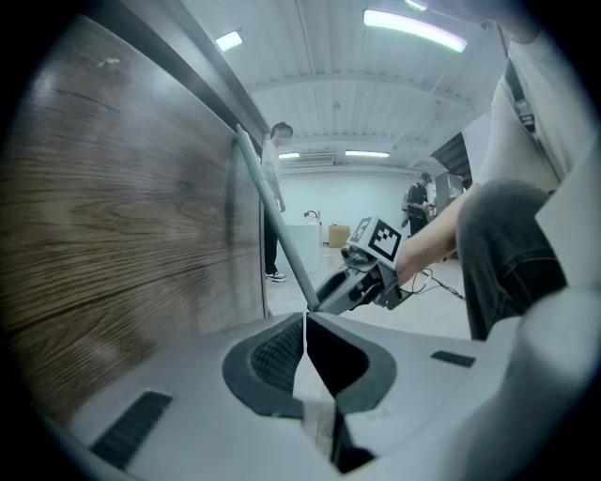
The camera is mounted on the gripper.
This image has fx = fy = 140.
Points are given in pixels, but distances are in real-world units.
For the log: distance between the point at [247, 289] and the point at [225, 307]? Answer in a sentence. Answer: The 3D distance between the point at [247, 289] and the point at [225, 307] comes to 6.4 cm.
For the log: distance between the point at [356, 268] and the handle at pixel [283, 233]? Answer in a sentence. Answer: The 3D distance between the point at [356, 268] and the handle at pixel [283, 233] comes to 13.1 cm.
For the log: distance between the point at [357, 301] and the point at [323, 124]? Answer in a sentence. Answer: The 3D distance between the point at [357, 301] and the point at [323, 124] comes to 369.4 cm.
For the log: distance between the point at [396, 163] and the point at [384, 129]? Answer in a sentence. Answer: The 3D distance between the point at [396, 163] and the point at [384, 129] comes to 191.3 cm.
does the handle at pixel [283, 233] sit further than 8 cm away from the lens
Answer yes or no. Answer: yes
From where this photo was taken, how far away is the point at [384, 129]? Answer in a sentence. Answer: Relative to the camera, the point at [384, 129] sits at a depth of 253.1 cm.
